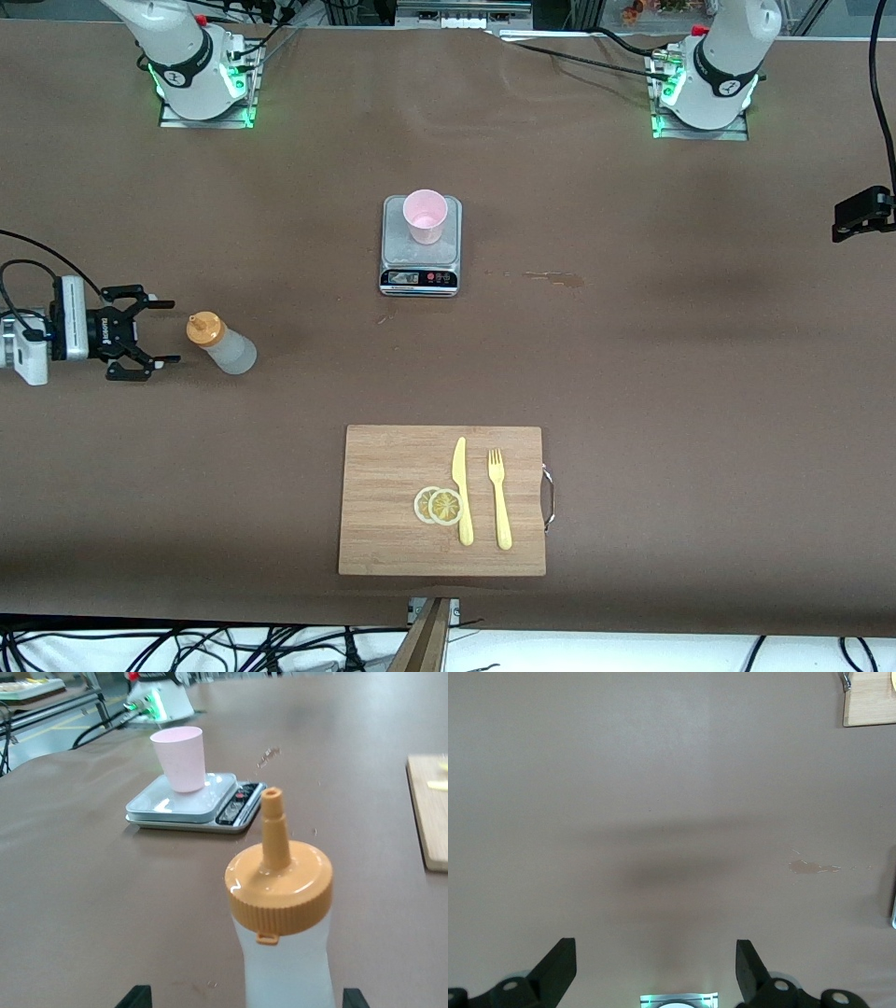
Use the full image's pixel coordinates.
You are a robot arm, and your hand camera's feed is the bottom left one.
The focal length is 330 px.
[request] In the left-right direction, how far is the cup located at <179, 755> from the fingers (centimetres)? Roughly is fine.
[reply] About 12 cm left, I think.
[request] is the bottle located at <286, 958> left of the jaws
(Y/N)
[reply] N
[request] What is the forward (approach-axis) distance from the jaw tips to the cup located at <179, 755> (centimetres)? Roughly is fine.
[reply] 33 cm in the pointing direction.
